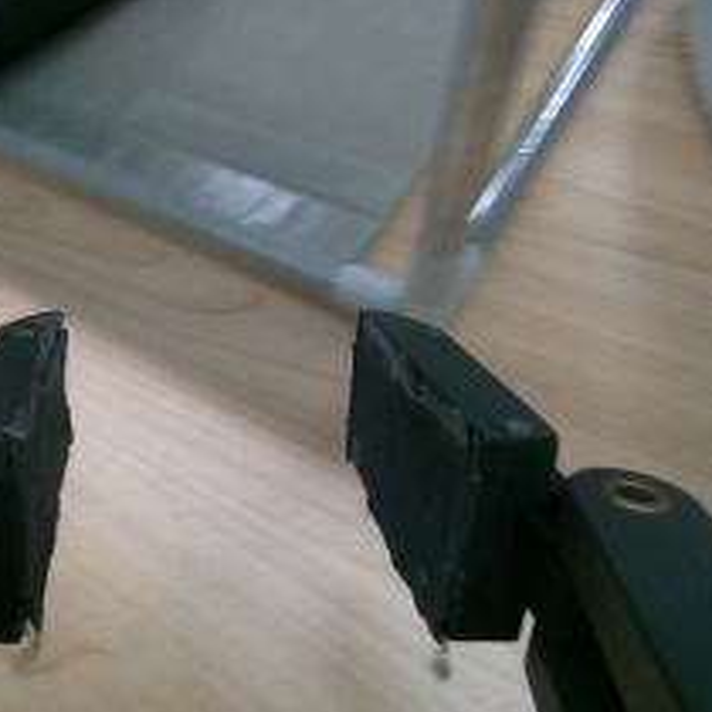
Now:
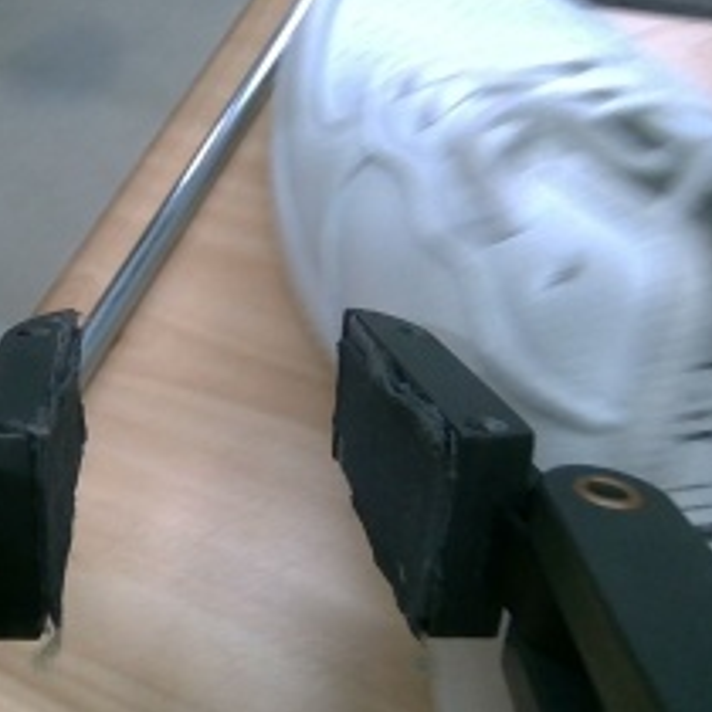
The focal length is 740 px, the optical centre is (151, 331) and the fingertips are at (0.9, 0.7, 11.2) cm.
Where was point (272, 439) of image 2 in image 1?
out of view
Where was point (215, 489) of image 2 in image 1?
[668, 347]
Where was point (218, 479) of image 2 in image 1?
[669, 339]
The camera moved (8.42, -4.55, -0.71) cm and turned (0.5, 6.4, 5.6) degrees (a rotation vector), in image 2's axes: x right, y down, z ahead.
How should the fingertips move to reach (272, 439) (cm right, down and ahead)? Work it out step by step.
Match in image 1: out of view, so can't triangulate
Depth: about 19.5 cm
Right of the camera = (x - centre x) * depth / focal length = (272 - 151) * 19.5 / 740 = 3.2 cm
Down from the camera = (y - centre y) * depth / focal length = (439 - 331) * 19.5 / 740 = 2.8 cm
Offset = (right, down, depth) - fingertips = (3.2, 2.8, 19.5) - (0.9, 0.7, 11.2) = (2.3, 2.1, 8.3) cm
Between the fingers? no
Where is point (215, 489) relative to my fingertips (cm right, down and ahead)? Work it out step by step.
Match in image 1: (668, 347)
Lens distortion: small
Corrected for the turn = (668, 347) rotated by (-0.5, -6.4, -5.6) degrees = (553, 309)
Parallax in x = 553 - 215 = 338 px
Pixels from centre = 553 - 151 = 402 px
Depth = (focal length * move right - pixels from centre * move ahead) / parallax = (740 * 8.42 - 402 * (-0.71)) / 338 = (6230.8 - (-285.42)) / 338 = 6516.22 / 338 = 19.3 cm
Right of the camera = (x - centre x) * depth / focal length = (215 - 151) * 19.3 / 740 = 1.7 cm
Down from the camera = (y - centre y) * depth / focal length = (489 - 331) * 19.3 / 740 = 4.1 cm
Offset = (right, down, depth) - fingertips = (1.7, 4.1, 19.3) - (0.9, 0.7, 11.2) = (0.8, 3.4, 8.1) cm
Between the fingers? no
